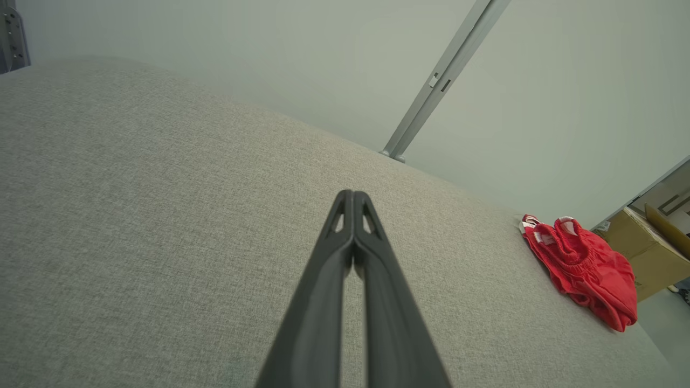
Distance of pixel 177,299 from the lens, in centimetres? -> 16.3 centimetres.
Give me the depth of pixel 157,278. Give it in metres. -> 0.166 metres, roughly.
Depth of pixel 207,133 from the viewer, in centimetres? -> 28.8 centimetres from the camera.
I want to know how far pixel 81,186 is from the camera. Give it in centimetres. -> It's roughly 18.5 centimetres from the lens.
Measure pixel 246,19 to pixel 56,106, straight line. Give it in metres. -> I'd say 0.392 metres.
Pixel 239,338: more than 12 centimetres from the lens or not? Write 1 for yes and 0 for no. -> 1
